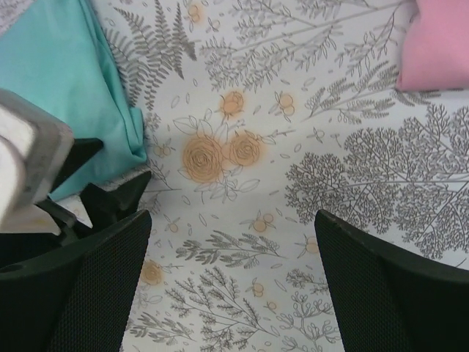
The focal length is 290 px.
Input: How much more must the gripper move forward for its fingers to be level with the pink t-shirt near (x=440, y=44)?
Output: I'd say 8.4 centimeters.
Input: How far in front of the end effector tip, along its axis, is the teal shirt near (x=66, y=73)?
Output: Around 16.6 centimeters forward.
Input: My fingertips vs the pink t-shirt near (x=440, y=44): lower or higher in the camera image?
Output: The fingertips are lower in the camera image.
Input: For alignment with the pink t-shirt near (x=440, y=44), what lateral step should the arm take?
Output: I'd say 11.9 centimeters right.
